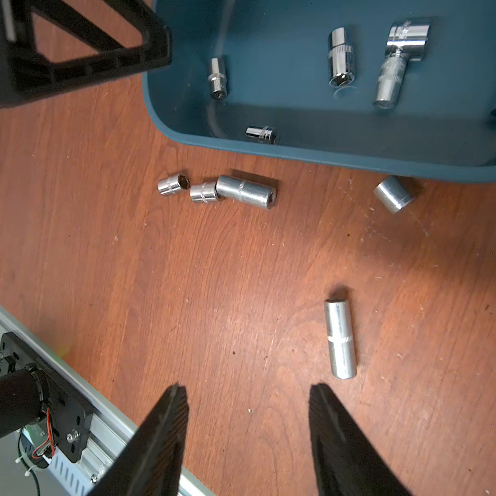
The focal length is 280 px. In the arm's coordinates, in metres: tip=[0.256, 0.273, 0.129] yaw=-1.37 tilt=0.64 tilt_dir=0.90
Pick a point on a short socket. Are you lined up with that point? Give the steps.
Short socket: pixel (393, 193)
Going straight down, the gripper lands at: (325, 322)
Gap right in the image ≈ 0.044 m
Gap up in the image ≈ 0.082 m
Image right, in the arm's axes = (cos(yaw), sin(yaw)) = (cos(-1.37), sin(-1.37)) = (0.199, -0.980)
Image up, in the arm's axes = (-sin(yaw), cos(yaw)) = (0.980, 0.199)
Move = gap right * image right + gap up * image up = 0.044 * (0.199, -0.980) + 0.082 * (0.980, 0.199) = (0.089, -0.027) m
Target = tip + move = (0.256, 0.273) + (0.089, -0.027) = (0.345, 0.246) m
Length of the move = sqrt(0.089^2 + (-0.027)^2) = 0.093 m
Lined up (within 0.02 m)? 0.093 >= 0.02, so no
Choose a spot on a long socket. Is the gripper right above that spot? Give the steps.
Long socket: pixel (341, 339)
Going straight down, the gripper lands at: (325, 322)
Gap right in the image ≈ 0.013 m
Gap up in the image ≈ -0.007 m
Image right, in the arm's axes = (cos(yaw), sin(yaw)) = (cos(-1.37), sin(-1.37)) = (0.199, -0.980)
Image up, in the arm's axes = (-sin(yaw), cos(yaw)) = (0.980, 0.199)
Move = gap right * image right + gap up * image up = 0.013 * (0.199, -0.980) + (-0.007) * (0.980, 0.199) = (-0.004, -0.014) m
Target = tip + move = (0.256, 0.273) + (-0.004, -0.014) = (0.252, 0.259) m
Length of the move = sqrt((-0.004)^2 + (-0.014)^2) = 0.015 m
Lined up (within 0.02 m)? 0.015 < 0.02, so yes
